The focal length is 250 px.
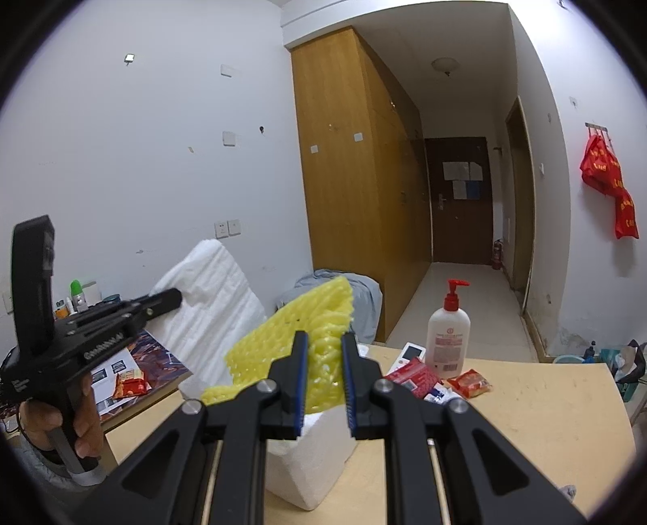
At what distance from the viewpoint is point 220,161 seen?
1.197m

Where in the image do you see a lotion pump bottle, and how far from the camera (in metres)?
(449, 335), 0.392 metres

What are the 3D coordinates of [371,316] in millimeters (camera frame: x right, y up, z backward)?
(317, -283, -1648)

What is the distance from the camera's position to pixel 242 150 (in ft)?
4.310

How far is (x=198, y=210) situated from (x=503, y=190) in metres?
3.765

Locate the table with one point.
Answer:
(525,423)

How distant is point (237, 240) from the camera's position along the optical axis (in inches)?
53.71

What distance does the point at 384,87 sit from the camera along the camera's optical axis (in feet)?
5.680

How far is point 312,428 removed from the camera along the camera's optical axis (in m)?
0.190

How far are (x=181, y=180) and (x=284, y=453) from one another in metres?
1.252

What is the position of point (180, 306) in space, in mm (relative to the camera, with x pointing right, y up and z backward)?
(-133, -29, -201)

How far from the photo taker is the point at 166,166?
0.933 metres

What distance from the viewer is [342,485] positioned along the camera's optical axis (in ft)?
0.800

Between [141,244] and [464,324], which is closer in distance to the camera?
[464,324]

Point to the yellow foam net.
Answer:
[282, 330]

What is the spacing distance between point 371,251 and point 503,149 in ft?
8.650

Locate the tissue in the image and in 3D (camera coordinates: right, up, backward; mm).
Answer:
(210,291), at (-114, -16, -231)

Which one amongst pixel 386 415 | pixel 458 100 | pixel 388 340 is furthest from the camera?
pixel 458 100

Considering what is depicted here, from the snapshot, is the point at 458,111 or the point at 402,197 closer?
the point at 402,197

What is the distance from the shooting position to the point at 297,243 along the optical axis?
1838mm

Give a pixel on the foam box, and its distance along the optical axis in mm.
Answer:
(316, 456), 197 mm

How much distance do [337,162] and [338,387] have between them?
1.769m
